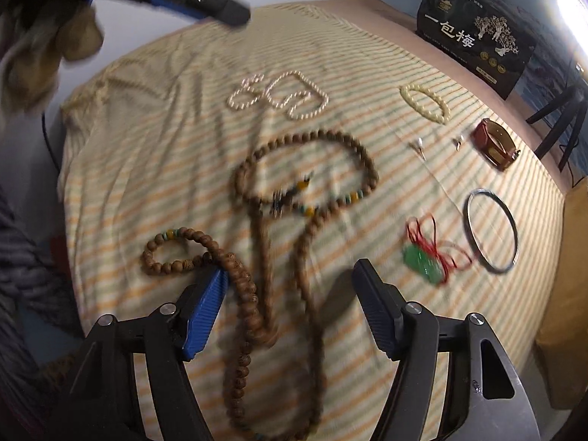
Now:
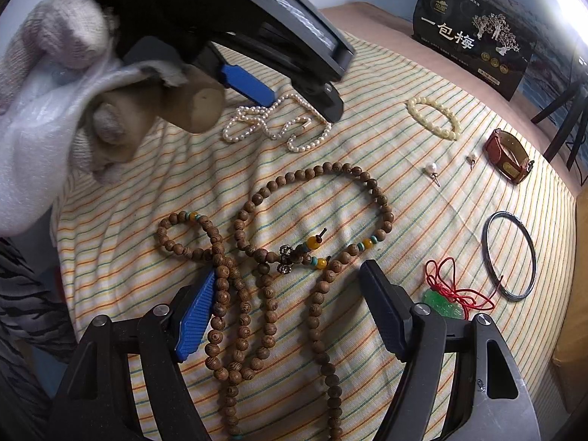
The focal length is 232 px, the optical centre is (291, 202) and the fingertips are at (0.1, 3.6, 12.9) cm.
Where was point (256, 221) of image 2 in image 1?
[256, 173]
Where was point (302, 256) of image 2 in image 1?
[293, 202]
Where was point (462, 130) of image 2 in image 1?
[452, 116]
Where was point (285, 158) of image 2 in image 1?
[285, 124]
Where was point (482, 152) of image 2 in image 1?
[469, 137]
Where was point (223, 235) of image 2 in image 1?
[225, 183]
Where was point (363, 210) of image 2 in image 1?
[352, 171]
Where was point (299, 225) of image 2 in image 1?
[294, 179]
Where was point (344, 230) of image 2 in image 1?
[333, 185]
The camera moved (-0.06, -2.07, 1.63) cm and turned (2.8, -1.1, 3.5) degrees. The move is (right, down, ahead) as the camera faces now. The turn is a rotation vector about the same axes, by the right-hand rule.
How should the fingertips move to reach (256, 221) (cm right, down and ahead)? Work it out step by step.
Same point in image 1: (256, 173)
Lens distortion: small
With the camera's turn undone = (256, 173) rotated by (-2.8, 1.1, -3.5) degrees = (259, 187)
Shift in y = 187 - 221 = -34 px
Pixels from centre = 187 - 202 = -15 px
Depth = (focal length × move down - pixels from centre × move ahead) / shift = (232 × (-2.07) - (-15) × 1.63) / (-34) = (-480.24 - (-24.45)) / (-34) = -455.79 / (-34) = 13.4 cm
Right of the camera = (x - centre x) × depth / focal length = (256 - 291) × 13.4 / 232 = -2.0 cm
Down from the camera = (y - centre y) × depth / focal length = (221 - 202) × 13.4 / 232 = 1.1 cm
Offset = (right, down, depth) - fingertips = (-2.0, 1.1, 13.4) - (0.1, 3.6, 12.9) = (-2.1, -2.5, 0.5) cm
Is that point where the fingertips would close? no
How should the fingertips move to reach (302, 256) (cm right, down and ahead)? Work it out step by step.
Same point in image 1: (293, 202)
Lens distortion: small
With the camera's turn undone = (293, 202) rotated by (-2.8, 1.1, -3.5) degrees = (298, 213)
Shift in y = 213 - 256 = -43 px
Pixels from centre = 213 - 202 = 11 px
Depth = (focal length × move down - pixels from centre × move ahead) / shift = (232 × (-2.07) - 11 × 1.63) / (-43) = (-480.24 - 17.93) / (-43) = -498.17 / (-43) = 11.6 cm
Right of the camera = (x - centre x) × depth / focal length = (302 - 291) × 11.6 / 232 = 0.5 cm
Down from the camera = (y - centre y) × depth / focal length = (256 - 202) × 11.6 / 232 = 2.7 cm
Offset = (right, down, depth) - fingertips = (0.5, 2.7, 11.6) - (0.1, 3.6, 12.9) = (0.4, -0.9, -1.3) cm
Is that point where the fingertips would close? maybe
